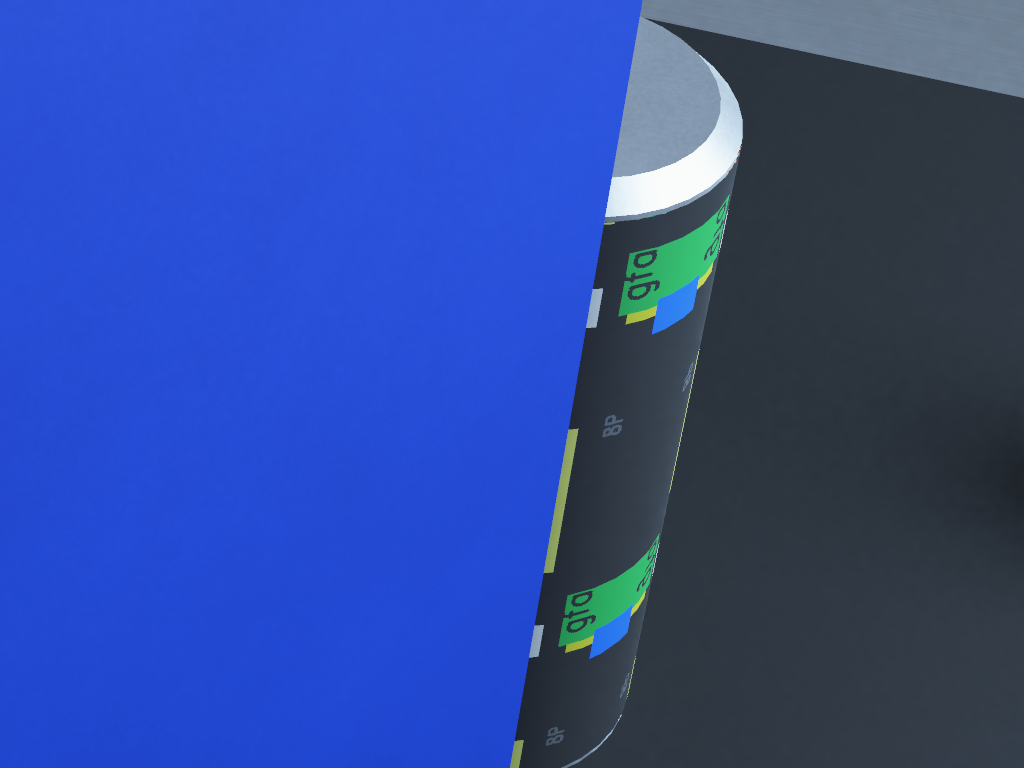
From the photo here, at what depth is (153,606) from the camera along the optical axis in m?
0.362

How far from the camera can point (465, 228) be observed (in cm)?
37.0

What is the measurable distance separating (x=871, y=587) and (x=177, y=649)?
235 mm

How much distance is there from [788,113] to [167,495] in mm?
362

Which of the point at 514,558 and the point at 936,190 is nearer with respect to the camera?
the point at 514,558

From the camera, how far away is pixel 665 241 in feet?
1.485

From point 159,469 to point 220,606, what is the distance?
0.107ft

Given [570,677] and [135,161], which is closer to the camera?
[135,161]

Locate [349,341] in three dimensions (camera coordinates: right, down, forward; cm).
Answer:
(-1.9, -0.5, 36.4)

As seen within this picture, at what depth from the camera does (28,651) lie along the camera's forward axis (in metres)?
0.346

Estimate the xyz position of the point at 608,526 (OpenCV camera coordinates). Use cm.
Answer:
(1.6, 2.3, 49.2)

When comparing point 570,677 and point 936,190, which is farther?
point 936,190

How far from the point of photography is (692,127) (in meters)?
0.456

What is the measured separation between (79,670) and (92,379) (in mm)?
45

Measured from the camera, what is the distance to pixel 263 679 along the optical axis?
1.287 feet

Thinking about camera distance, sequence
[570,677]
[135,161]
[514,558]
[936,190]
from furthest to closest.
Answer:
[936,190] > [570,677] > [514,558] > [135,161]

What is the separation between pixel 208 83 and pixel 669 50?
0.167 metres

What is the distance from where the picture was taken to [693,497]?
593 millimetres

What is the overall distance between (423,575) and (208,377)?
0.248ft

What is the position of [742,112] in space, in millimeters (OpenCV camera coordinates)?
(52, -61, 688)

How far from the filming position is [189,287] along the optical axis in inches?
13.05

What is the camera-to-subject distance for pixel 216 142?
32.1 centimetres

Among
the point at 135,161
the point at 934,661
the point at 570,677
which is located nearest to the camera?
the point at 135,161
